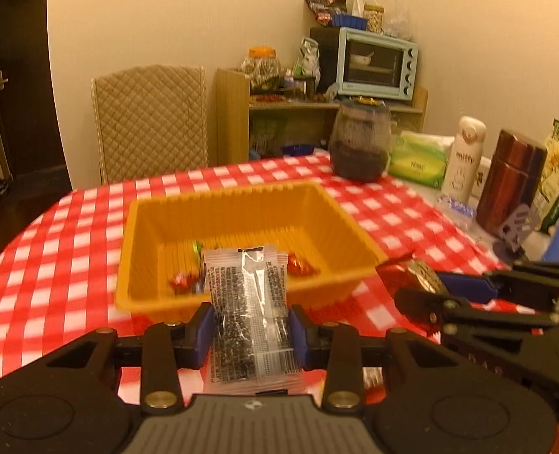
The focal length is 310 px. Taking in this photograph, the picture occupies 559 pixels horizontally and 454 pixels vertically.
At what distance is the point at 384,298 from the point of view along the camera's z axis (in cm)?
36.2

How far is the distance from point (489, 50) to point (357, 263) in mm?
1174

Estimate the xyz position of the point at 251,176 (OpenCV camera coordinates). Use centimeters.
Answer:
(-5.6, -10.3, 62.4)

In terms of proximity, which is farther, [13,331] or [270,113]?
[270,113]

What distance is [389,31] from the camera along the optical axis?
46.48 inches

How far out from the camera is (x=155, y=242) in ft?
1.34

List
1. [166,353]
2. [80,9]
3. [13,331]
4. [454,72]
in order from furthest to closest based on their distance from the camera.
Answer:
[454,72] → [80,9] → [13,331] → [166,353]

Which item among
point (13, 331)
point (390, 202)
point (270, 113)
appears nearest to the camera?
point (13, 331)

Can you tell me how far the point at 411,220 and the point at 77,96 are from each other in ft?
4.34

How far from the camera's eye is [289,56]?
1.33 m

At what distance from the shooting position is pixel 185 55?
1152 millimetres

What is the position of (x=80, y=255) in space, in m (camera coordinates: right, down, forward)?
(-0.283, 0.040, 0.380)

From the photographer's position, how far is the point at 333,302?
348mm

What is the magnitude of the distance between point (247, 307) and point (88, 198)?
51.9 cm

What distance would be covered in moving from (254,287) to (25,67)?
3.15m

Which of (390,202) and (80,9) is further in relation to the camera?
(80,9)

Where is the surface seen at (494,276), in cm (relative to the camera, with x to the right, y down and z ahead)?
(14.0, 3.1, 16.4)

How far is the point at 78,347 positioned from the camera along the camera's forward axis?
74 mm

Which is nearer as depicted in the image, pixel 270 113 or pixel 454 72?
pixel 454 72

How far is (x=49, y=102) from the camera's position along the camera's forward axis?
2.08 metres

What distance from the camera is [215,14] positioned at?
1.11m

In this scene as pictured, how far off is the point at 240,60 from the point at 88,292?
4.104 ft

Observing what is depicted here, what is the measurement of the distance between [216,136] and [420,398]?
1434mm
